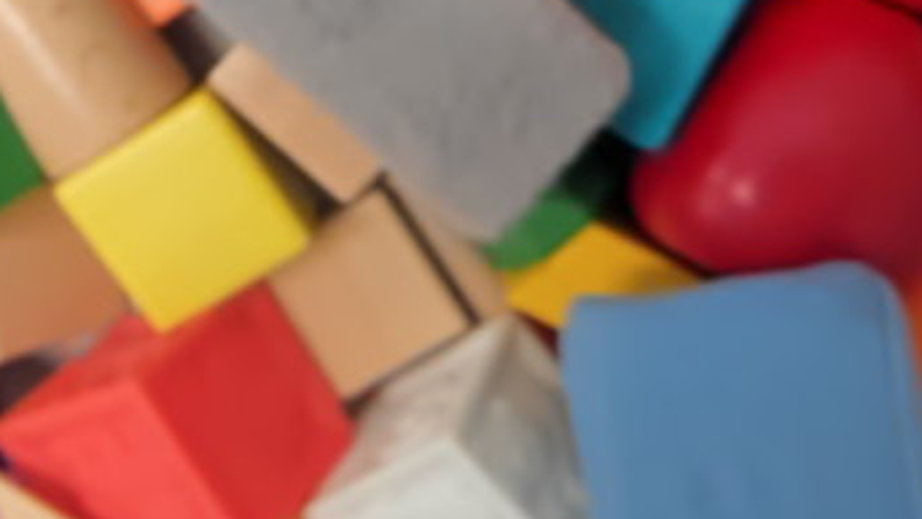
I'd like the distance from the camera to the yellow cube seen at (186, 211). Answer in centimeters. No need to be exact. 32 cm
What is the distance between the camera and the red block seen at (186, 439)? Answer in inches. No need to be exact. 13 in
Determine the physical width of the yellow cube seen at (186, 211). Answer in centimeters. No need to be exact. 5 cm
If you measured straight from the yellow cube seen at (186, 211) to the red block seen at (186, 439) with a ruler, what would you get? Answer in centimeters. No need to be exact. 5 cm
